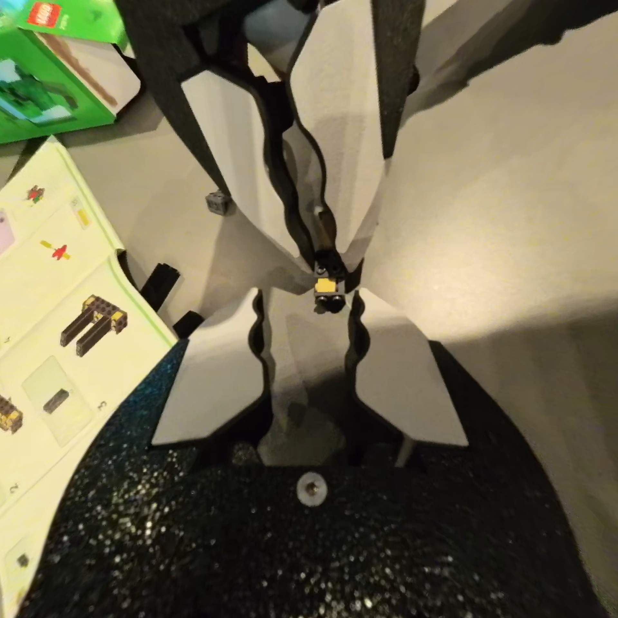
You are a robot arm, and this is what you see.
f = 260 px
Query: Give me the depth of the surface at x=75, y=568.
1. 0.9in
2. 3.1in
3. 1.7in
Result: 3
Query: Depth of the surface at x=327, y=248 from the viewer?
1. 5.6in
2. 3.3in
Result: 1
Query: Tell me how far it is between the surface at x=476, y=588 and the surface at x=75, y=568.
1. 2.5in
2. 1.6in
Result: 1
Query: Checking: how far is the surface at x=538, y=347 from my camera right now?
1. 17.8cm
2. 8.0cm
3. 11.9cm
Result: 3
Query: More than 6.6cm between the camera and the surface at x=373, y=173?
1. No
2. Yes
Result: 2
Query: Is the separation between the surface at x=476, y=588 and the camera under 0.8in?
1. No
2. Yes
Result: 1
